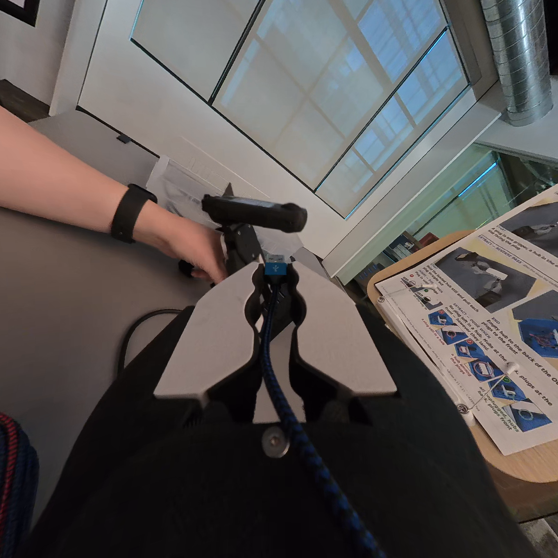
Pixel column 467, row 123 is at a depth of 2.8 metres.
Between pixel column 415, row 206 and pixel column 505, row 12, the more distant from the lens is pixel column 415, row 206.
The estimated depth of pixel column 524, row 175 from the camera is 3.5 metres.
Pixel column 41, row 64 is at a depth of 1.7 metres.
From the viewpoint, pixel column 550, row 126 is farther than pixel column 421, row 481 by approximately 2.3 metres.
